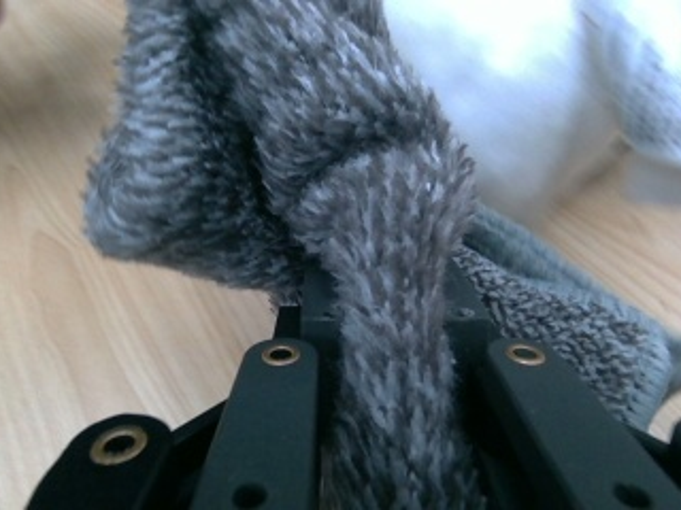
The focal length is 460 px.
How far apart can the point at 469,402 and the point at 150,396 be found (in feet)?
0.507

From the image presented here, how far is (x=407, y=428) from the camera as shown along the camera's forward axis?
67mm

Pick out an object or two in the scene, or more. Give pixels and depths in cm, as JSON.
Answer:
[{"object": "grey knitted scarf", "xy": [356, 213], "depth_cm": 7.9}]

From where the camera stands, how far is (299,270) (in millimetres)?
104

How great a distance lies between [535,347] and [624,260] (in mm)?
145

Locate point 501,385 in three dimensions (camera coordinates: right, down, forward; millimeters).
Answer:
(23, 19, 66)

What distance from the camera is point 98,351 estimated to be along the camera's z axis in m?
0.200

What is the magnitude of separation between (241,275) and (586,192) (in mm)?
171

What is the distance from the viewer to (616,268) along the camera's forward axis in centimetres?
19.0

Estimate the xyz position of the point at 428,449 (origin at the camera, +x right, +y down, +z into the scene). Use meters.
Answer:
(0.013, 0.028, 0.066)

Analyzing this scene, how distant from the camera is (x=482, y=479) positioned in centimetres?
6.8

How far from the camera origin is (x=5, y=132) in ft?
0.916

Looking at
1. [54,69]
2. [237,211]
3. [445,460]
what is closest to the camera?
[445,460]

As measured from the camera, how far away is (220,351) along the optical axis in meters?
0.193

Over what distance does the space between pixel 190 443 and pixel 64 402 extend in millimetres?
162

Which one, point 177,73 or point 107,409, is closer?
point 177,73

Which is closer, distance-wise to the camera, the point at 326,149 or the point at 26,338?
the point at 326,149

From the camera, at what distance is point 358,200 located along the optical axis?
0.261ft
